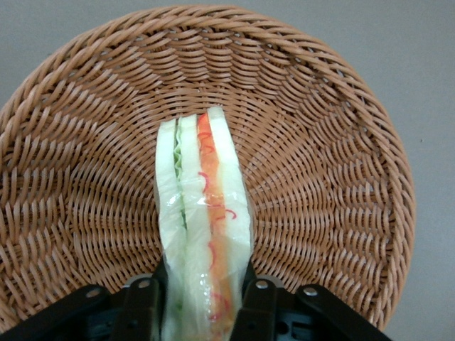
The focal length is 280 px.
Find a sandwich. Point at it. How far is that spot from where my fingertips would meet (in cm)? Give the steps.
Where the fingertips would meet: pixel (208, 262), depth ≈ 16.3 cm
Sandwich: pixel (204, 226), depth ≈ 14.1 cm
Forward = object depth - fingertip depth = 14.1 - 16.3 = -2.2 cm
Right of the fingertips ≈ -0.1 cm
Down from the fingertips ≈ -2.5 cm
Straight-line distance = √(forward² + right² + down²) = √((-2.2)² + (-0.1)² + (-2.5)²) = 3.3 cm
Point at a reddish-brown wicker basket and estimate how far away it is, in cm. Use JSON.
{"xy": [320, 177], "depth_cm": 22.7}
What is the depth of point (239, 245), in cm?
13.9
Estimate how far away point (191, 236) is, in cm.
13.9
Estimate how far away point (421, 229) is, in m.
0.253
